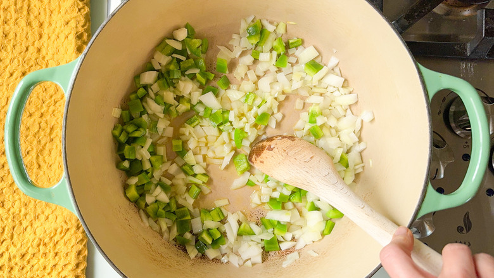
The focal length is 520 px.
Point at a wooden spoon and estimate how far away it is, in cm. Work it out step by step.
Pixel: (330, 188)
Edge pixels: (260, 141), (441, 266)
Apparent size = sqrt((441 - 260)^2 + (266 - 141)^2) = 220 px
Real size ≈ 16.6 cm
Distance from the camera = focal length * real size / apparent size = 520 * 16.6 / 220 = 39.2 cm
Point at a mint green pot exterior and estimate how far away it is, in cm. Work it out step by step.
Pixel: (430, 84)
Edge pixels: (5, 133), (487, 141)
Apparent size = sqrt((487 - 5)^2 + (141 - 133)^2) = 482 px
Real size ≈ 33.6 cm
Distance from the camera = focal length * real size / apparent size = 520 * 33.6 / 482 = 36.2 cm
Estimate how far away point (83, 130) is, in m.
0.392
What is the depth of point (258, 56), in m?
0.464
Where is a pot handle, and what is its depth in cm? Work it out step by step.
Pixel: (14, 135)
Edge pixels: (35, 197), (36, 70)
Apparent size = sqrt((36 - 35)^2 + (197 - 70)^2) = 127 px
Real size ≈ 8.8 cm
Distance from the camera = focal length * real size / apparent size = 520 * 8.8 / 127 = 36.0 cm
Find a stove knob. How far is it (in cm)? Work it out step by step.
Pixel: (439, 157)
Edge pixels: (437, 179), (441, 136)
Apparent size = sqrt((441 - 437)^2 + (179 - 136)^2) = 43 px
Real size ≈ 3.5 cm
Distance from the camera = focal length * real size / apparent size = 520 * 3.5 / 43 = 42.3 cm
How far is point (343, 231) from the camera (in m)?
0.435
